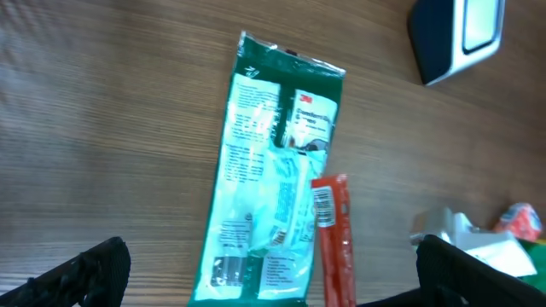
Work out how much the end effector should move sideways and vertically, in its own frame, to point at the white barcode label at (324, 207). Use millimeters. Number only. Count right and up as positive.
44, -71
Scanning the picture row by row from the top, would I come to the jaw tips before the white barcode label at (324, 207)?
no
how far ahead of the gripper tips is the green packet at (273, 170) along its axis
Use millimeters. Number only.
173
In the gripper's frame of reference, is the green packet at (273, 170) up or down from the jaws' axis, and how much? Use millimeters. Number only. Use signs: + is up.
-66
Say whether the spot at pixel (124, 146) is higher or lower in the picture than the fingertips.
higher
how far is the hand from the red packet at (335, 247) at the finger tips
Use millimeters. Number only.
155
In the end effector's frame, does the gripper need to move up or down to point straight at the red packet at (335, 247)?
down
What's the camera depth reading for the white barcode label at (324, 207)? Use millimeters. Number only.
233
